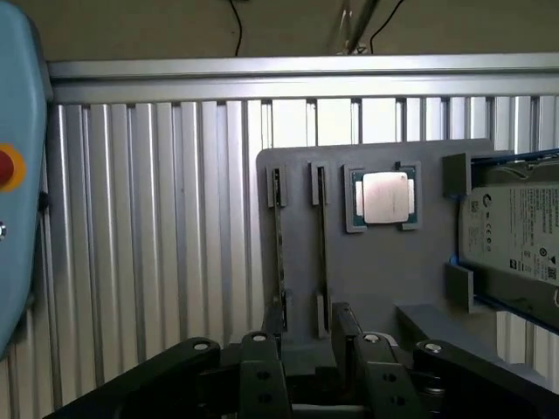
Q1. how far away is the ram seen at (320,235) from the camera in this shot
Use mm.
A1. 301 mm

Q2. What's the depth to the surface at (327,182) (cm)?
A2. 27.6 cm

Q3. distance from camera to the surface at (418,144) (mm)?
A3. 299 mm

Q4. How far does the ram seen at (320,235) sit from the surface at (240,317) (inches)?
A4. 4.1 in

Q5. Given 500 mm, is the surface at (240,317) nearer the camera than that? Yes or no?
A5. yes

